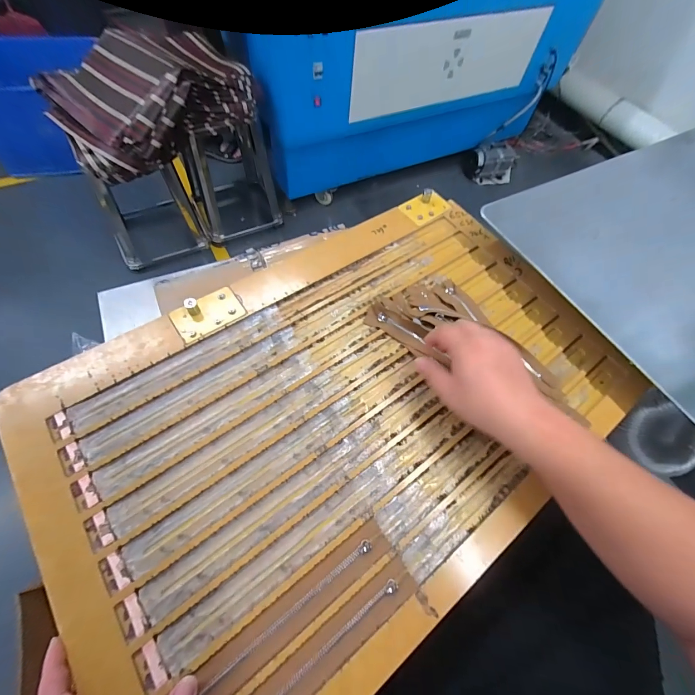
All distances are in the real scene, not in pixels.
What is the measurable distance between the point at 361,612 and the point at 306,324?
32.0cm

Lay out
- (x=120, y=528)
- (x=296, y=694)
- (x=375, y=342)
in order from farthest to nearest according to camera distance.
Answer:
(x=375, y=342) > (x=120, y=528) > (x=296, y=694)

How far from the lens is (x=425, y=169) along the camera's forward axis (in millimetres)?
1830

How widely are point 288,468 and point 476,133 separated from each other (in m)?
1.97

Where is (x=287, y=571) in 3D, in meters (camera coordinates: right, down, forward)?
(-0.058, 0.215, 0.317)

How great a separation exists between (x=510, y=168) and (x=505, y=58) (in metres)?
0.55

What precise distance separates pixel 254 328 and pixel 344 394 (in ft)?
0.49

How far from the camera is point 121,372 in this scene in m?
0.39

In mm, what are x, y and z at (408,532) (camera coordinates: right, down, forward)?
(63, 191, 340)

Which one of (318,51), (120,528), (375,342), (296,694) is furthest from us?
(318,51)

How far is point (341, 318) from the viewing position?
460mm

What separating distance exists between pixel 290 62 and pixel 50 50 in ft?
3.63

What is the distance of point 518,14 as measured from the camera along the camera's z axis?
1.30m

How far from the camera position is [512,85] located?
157.8cm

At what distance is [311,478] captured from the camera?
1.177 ft

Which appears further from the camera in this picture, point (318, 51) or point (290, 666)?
point (318, 51)

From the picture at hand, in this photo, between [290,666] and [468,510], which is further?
[468,510]

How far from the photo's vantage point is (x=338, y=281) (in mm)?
492

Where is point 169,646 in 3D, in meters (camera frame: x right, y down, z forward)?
(-0.153, 0.256, 0.283)

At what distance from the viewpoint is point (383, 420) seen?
397 millimetres

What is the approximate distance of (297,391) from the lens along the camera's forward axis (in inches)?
15.93

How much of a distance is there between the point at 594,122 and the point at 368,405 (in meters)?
2.62

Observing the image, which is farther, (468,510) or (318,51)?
(318,51)
